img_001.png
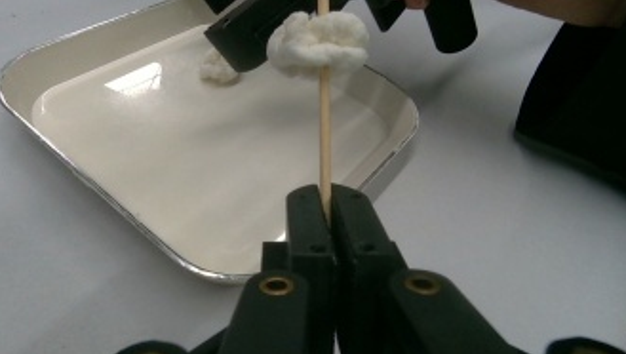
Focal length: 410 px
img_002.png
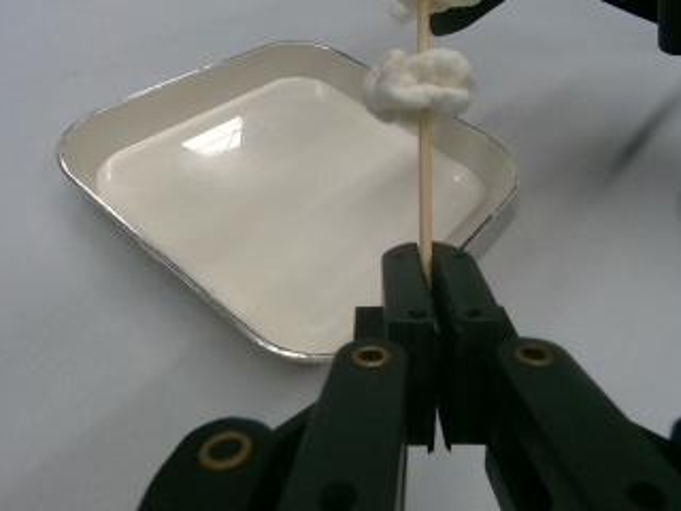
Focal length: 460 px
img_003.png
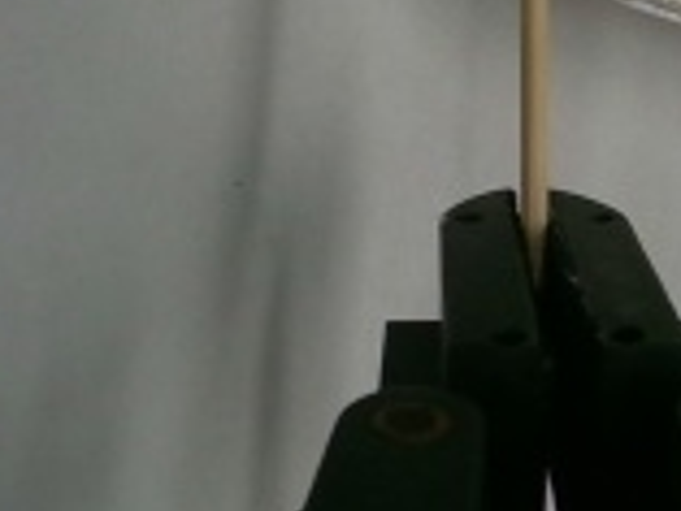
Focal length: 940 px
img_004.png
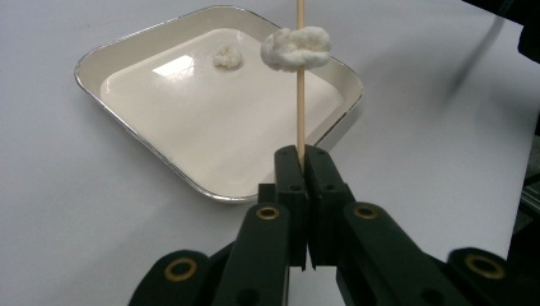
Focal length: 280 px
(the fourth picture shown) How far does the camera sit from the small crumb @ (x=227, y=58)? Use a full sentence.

Measured from the camera, the small crumb @ (x=227, y=58) is 204 millimetres away.

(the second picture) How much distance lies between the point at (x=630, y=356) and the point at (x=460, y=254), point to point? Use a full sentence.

The real-world distance between the point at (x=630, y=356) and the point at (x=460, y=254) is approximately 116 millimetres.

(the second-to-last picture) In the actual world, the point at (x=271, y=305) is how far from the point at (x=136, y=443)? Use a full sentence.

The estimated distance from the point at (x=136, y=443) to the point at (x=271, y=305) is 23 millimetres.

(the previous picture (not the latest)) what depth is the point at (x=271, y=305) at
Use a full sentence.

The point at (x=271, y=305) is at a depth of 124 millimetres.

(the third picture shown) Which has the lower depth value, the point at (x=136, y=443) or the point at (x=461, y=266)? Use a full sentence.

Between the point at (x=136, y=443) and the point at (x=461, y=266), the one that comes first in depth is the point at (x=461, y=266).

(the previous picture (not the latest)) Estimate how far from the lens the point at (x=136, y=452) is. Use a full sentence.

The depth of the point at (x=136, y=452) is 117 millimetres.

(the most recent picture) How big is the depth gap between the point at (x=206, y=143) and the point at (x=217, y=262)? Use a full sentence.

Along the optical axis, the point at (x=206, y=143) lies beyond the point at (x=217, y=262) by 103 millimetres.

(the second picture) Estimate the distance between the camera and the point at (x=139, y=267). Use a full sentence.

The depth of the point at (x=139, y=267) is 170 millimetres.

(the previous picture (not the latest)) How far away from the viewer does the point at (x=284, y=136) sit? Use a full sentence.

From the lens, the point at (x=284, y=136) is about 122 millimetres away.

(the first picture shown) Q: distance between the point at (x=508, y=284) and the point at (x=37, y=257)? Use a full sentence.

The point at (x=37, y=257) lies at a distance from the point at (x=508, y=284) of about 182 millimetres.

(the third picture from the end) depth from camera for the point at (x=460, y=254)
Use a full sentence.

The z-distance from the camera to the point at (x=460, y=254) is 99 millimetres.

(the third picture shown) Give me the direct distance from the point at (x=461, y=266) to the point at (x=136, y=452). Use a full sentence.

The distance from the point at (x=461, y=266) to the point at (x=136, y=452) is 53 millimetres.

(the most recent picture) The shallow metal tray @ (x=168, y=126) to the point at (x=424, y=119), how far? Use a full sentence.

The estimated distance from the point at (x=424, y=119) to the shallow metal tray @ (x=168, y=126) is 191 millimetres.

